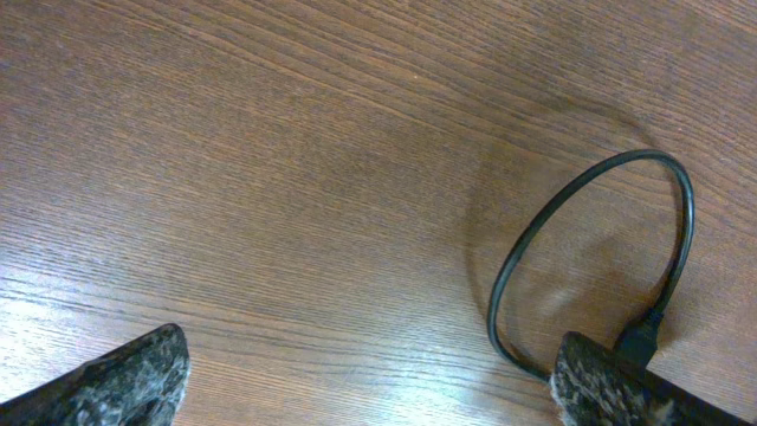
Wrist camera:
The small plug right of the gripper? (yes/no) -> Yes
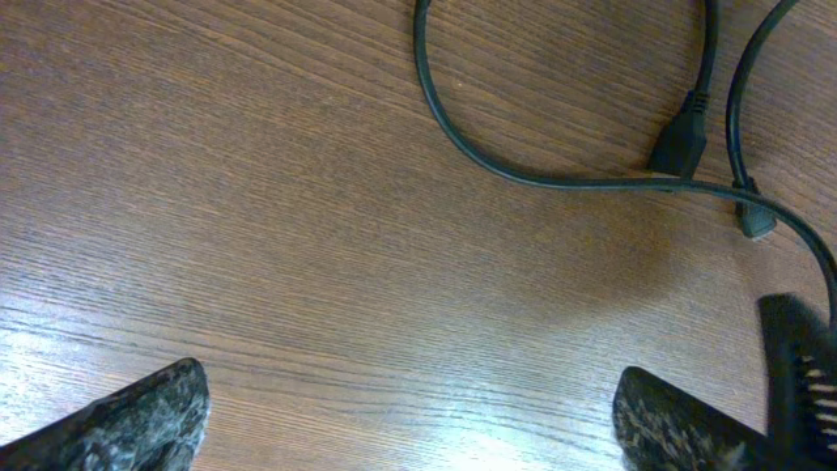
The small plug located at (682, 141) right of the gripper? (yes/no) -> Yes
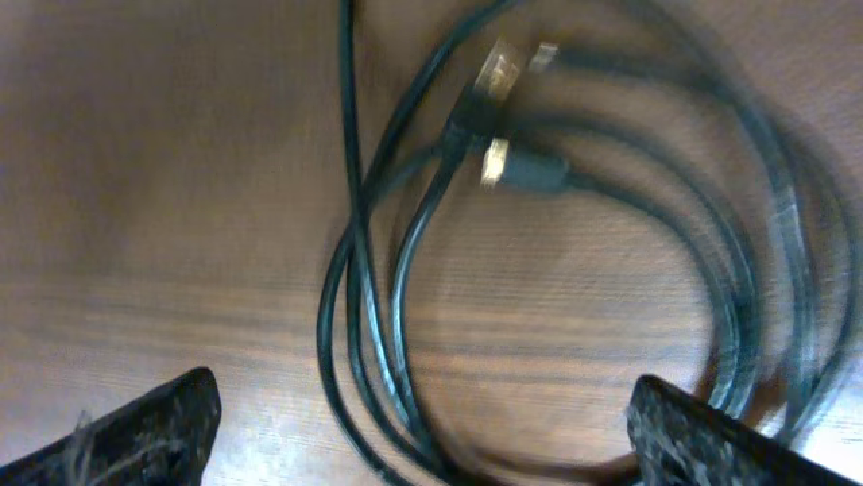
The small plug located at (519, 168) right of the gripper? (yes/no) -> Yes
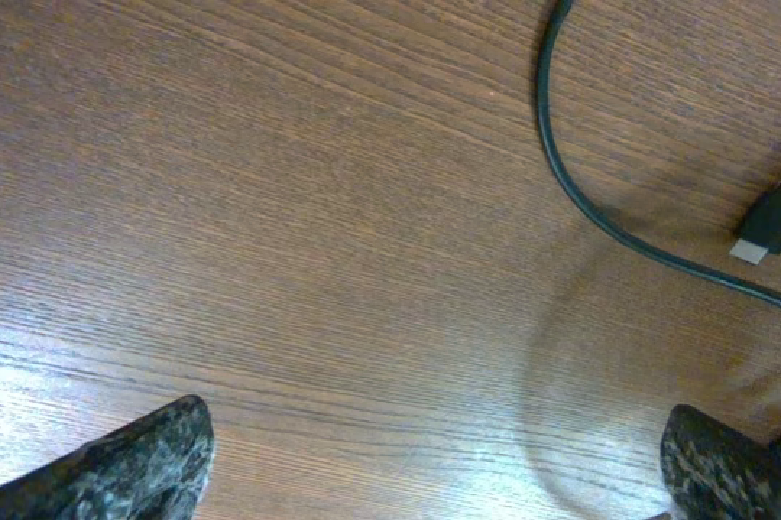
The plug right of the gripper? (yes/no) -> Yes
